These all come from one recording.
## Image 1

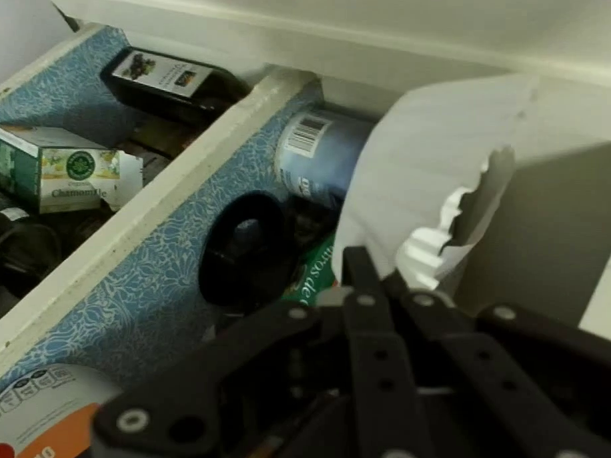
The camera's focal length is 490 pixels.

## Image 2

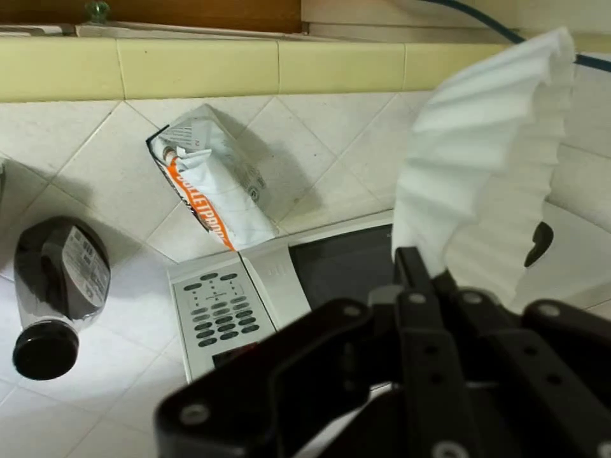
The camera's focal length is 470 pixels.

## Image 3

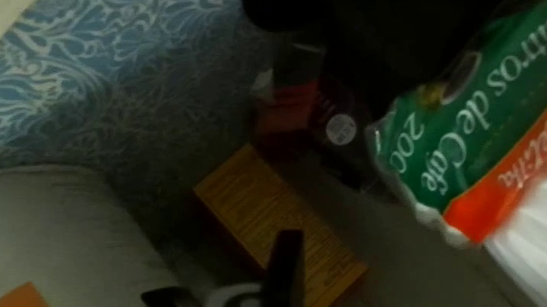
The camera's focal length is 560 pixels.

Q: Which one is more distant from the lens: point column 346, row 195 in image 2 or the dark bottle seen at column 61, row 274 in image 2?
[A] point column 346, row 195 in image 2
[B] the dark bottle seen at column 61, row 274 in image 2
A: [A]
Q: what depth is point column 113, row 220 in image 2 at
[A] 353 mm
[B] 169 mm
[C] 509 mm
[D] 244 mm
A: [C]
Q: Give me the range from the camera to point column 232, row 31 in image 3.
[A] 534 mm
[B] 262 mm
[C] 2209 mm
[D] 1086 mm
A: [B]
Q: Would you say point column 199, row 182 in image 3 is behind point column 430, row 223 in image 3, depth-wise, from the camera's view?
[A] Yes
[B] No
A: [A]
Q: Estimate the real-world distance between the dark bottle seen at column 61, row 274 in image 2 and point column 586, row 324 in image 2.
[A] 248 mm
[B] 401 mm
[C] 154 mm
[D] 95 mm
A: [B]
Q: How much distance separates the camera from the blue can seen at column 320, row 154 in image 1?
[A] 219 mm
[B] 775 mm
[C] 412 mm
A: [C]
